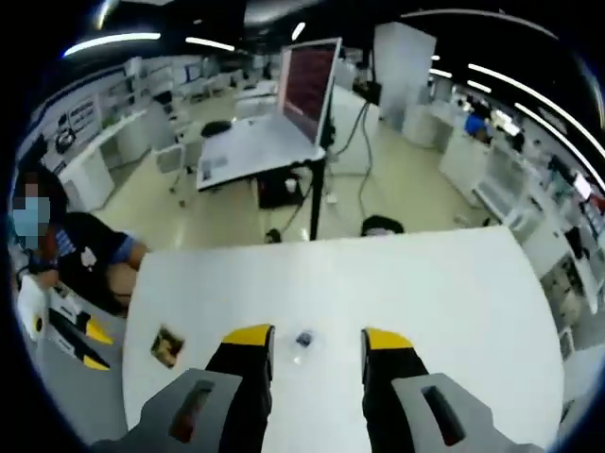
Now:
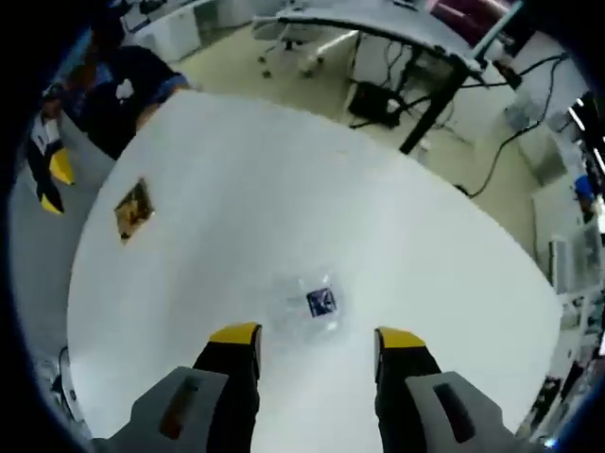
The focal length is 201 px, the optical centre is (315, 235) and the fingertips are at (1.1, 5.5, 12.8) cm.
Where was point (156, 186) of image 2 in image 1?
[176, 325]
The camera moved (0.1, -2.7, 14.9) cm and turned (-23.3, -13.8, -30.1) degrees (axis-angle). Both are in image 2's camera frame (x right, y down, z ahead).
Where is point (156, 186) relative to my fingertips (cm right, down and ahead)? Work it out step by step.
Match in image 1: (176, 325)
Lens distortion: too large to triangulate
Depth by eye: about 17.2 cm
Right of the camera: about -18.2 cm
Down from the camera: about -5.7 cm
Offset = (right, down, depth) - fingertips = (-18.2, -5.7, 17.2) - (1.1, 5.5, 12.8) = (-19.3, -11.2, 4.4) cm
Would the fingertips close on that exact spot? no
